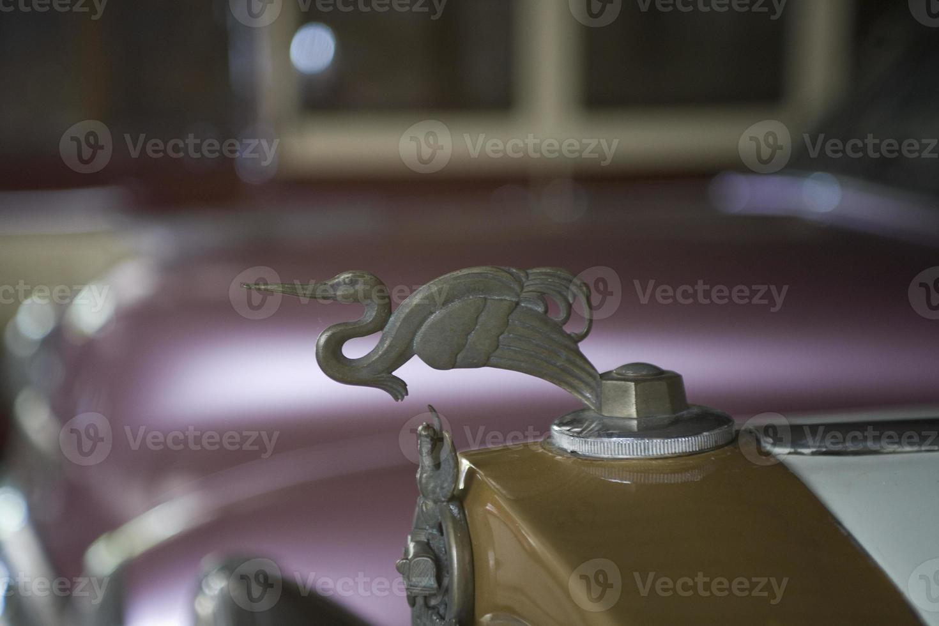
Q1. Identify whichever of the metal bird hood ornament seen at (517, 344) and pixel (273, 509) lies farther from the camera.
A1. pixel (273, 509)

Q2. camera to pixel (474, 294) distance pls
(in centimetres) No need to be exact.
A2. 60 cm

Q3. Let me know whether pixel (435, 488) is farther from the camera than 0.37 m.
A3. yes

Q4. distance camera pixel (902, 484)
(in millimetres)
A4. 574 mm

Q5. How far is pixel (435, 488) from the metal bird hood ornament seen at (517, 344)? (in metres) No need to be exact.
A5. 0.07 m

